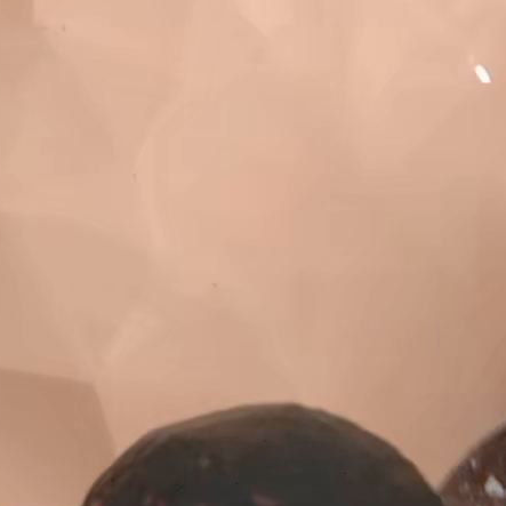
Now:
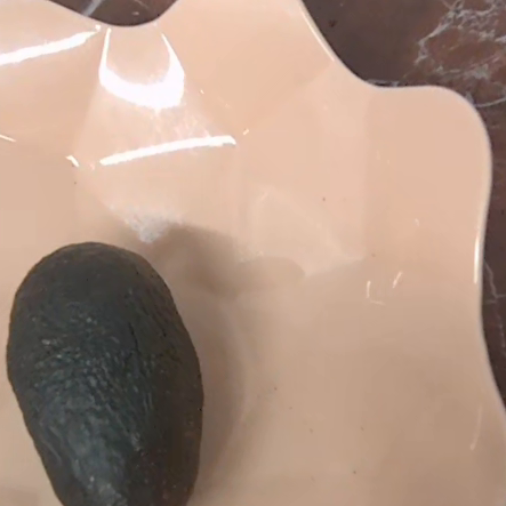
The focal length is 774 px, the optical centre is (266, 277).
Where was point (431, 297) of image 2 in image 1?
out of view
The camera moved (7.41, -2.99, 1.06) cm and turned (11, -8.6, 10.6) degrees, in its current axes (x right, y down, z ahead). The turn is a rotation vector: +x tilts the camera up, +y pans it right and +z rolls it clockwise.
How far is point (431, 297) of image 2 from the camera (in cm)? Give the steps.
In image 1: out of view, so can't triangulate
Estimated depth: about 22.1 cm
